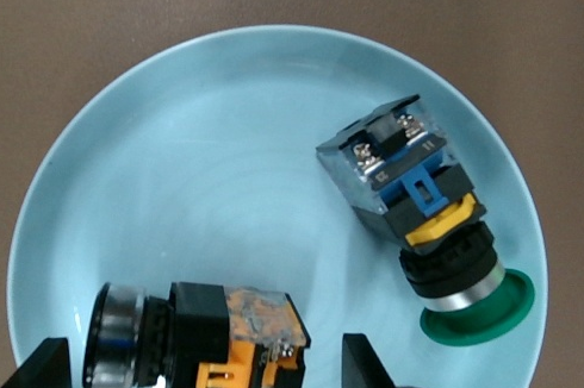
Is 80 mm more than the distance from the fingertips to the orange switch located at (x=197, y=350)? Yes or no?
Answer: yes
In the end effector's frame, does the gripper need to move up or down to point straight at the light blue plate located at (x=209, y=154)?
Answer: up
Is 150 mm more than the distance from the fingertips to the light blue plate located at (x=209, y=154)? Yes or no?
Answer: yes
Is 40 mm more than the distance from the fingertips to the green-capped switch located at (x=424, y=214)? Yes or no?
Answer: no
